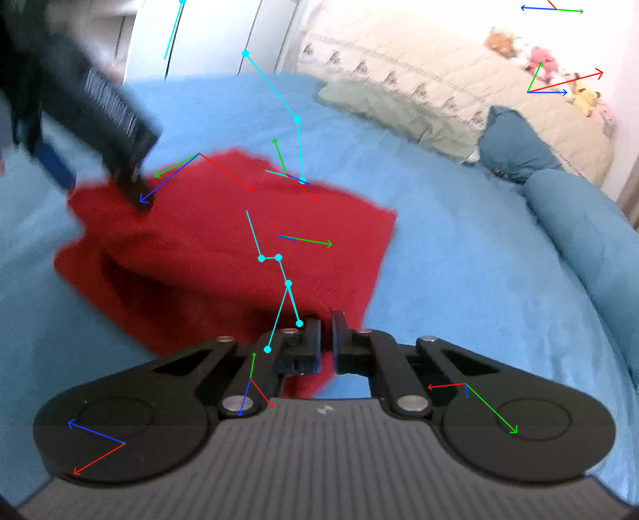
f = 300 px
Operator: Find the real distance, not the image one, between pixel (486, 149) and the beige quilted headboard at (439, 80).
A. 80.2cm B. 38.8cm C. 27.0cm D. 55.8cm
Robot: B
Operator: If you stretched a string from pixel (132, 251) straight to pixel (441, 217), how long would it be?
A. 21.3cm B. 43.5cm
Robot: B
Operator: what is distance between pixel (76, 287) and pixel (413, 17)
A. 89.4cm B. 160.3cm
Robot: B
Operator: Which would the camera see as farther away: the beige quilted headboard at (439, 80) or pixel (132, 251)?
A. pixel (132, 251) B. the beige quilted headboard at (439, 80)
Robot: B
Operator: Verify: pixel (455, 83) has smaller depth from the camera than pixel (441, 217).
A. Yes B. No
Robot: B
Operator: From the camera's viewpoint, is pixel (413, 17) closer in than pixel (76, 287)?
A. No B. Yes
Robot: A
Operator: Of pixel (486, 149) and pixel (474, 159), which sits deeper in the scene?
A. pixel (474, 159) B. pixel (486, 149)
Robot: B
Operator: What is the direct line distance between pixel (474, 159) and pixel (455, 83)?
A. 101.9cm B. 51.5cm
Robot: B
